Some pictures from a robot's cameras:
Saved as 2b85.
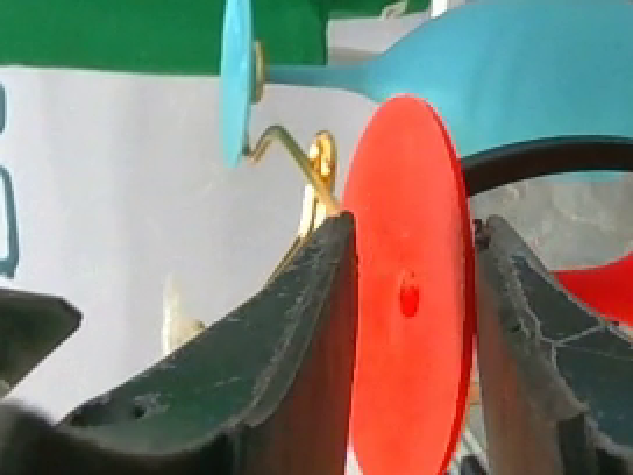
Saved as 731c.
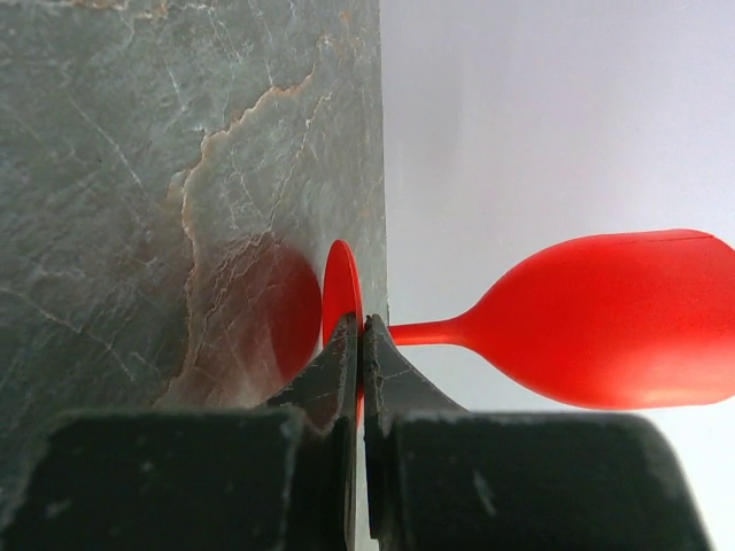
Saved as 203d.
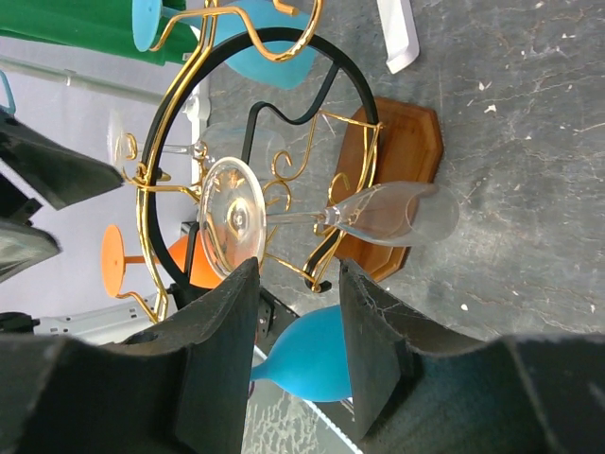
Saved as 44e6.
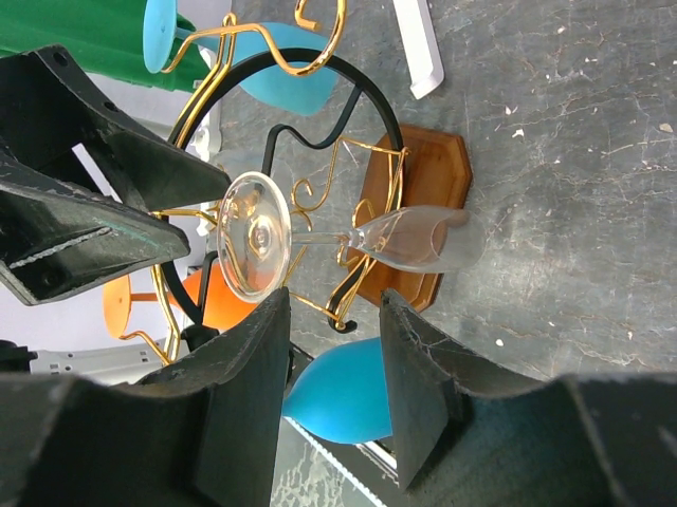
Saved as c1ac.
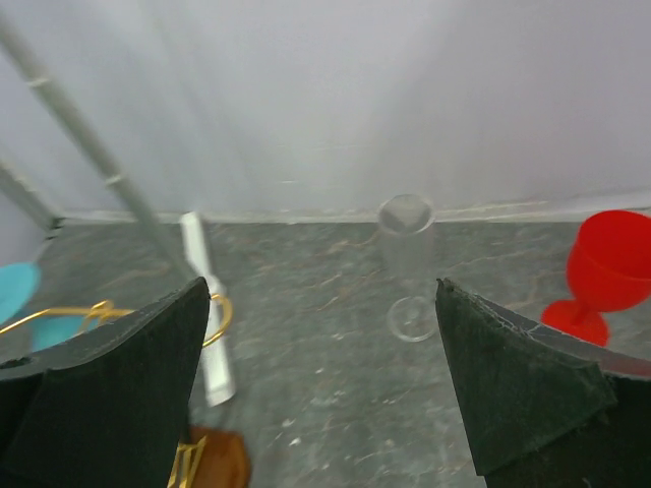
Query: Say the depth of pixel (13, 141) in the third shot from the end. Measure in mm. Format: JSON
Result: {"estimate_mm": 233}
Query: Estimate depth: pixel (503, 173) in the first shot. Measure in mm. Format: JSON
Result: {"estimate_mm": 279}
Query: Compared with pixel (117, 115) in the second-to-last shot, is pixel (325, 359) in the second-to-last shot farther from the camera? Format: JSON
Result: {"estimate": true}
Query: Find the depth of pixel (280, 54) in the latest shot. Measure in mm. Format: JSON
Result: {"estimate_mm": 475}
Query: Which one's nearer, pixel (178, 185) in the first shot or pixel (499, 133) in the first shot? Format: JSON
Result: {"estimate": "pixel (499, 133) in the first shot"}
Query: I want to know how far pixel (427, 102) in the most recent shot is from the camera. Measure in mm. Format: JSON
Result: {"estimate_mm": 495}
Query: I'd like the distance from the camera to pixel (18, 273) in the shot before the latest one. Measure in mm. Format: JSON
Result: {"estimate_mm": 182}
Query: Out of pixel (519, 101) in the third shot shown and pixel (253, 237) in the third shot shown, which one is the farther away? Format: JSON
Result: {"estimate": "pixel (519, 101) in the third shot shown"}
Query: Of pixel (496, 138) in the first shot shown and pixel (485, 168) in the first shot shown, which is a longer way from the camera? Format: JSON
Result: {"estimate": "pixel (496, 138) in the first shot shown"}
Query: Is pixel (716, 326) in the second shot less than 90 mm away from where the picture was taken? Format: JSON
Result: {"estimate": false}
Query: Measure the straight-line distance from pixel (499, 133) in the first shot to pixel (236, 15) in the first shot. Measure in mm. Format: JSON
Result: {"estimate_mm": 113}
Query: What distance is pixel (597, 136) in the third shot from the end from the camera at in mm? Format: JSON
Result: {"estimate_mm": 294}
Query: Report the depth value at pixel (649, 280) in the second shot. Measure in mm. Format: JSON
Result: {"estimate_mm": 157}
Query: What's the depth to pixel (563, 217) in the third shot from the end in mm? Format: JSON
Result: {"estimate_mm": 315}
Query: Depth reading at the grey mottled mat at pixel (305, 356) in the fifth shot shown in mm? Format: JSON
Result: {"estimate_mm": 536}
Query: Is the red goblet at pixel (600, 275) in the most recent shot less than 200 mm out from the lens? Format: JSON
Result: {"estimate": false}
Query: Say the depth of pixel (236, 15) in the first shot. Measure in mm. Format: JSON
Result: {"estimate_mm": 352}
